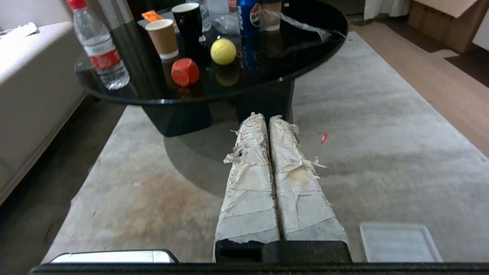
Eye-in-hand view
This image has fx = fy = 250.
Determine the 3D coordinates of the red die in the camera frame, defined as x forward, y left, z up, and express them in mm.
(581, 143, 168)
I need the 3D location of the tennis ball in the camera's coordinate frame (x forward, y left, z up). What is it in mm?
(629, 55, 231)
